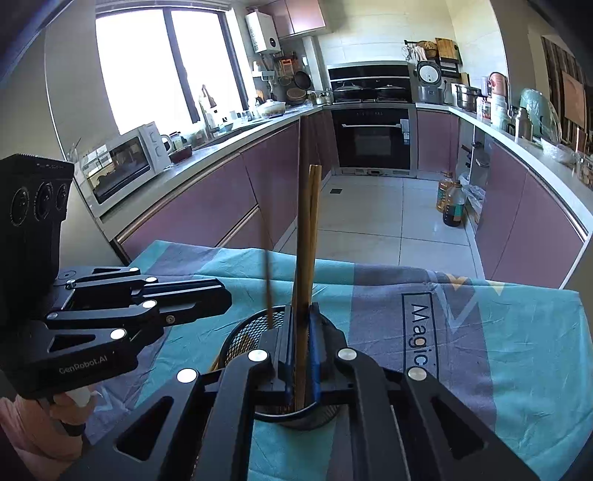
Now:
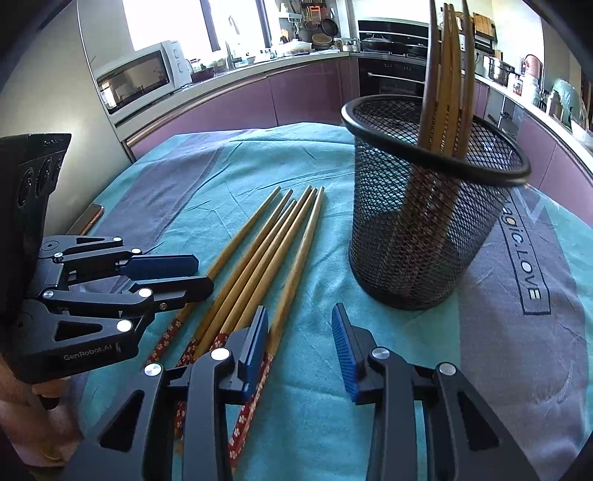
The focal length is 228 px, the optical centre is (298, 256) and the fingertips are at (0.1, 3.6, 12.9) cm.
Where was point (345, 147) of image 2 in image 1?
[279, 285]
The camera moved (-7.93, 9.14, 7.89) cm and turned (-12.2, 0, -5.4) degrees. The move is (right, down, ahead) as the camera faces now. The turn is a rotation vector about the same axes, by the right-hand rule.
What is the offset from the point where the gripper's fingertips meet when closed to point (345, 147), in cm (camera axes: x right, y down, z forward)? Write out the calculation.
In image 1: (279, 285)
Lens distortion: too large to triangulate
Estimated depth ≈ 22.5 cm
Right of the camera ≈ 5.2 cm
Down from the camera ≈ -12.0 cm
From the fingertips = (right, down, depth) − fingertips = (5.2, -12.0, 22.5) − (0.1, 3.6, 12.9) = (5.1, -15.6, 9.6) cm
Between the fingers? no
